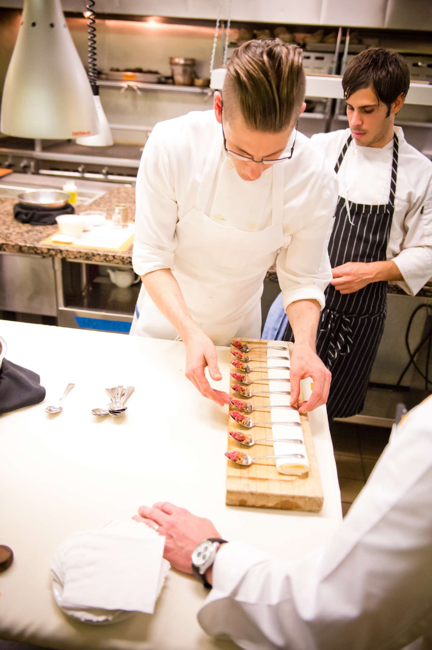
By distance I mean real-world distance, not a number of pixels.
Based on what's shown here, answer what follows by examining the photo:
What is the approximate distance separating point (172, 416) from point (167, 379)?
0.16 m

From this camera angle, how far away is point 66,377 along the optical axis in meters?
1.28

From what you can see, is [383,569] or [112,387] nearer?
[383,569]

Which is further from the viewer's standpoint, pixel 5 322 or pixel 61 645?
pixel 5 322

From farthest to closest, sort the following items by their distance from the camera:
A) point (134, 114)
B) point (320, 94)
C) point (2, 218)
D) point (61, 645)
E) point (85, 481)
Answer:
1. point (134, 114)
2. point (2, 218)
3. point (320, 94)
4. point (85, 481)
5. point (61, 645)

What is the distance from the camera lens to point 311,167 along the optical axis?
4.33 ft

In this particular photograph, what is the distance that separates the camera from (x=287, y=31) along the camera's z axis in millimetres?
4254

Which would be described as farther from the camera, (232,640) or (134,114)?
(134,114)

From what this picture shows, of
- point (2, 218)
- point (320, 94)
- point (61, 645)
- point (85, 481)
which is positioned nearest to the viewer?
point (61, 645)

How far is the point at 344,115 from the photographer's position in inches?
171

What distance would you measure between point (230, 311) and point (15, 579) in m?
1.02

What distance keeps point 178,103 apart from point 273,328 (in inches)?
147

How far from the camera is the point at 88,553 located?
2.57ft

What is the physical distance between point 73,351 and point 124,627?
811 mm

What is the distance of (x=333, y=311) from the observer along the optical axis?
203 centimetres

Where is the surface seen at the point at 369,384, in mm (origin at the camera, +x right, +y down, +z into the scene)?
(859, 332, 2719)

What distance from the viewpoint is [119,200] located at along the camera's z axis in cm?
317

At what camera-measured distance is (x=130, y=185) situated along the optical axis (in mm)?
4504

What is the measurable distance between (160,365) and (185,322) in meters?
0.16

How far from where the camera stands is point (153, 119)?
197 inches

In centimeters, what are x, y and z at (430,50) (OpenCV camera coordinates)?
(189, -242, 429)

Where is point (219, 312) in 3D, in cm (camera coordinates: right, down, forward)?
(1, -4, 160)

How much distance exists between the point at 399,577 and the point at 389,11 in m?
4.51
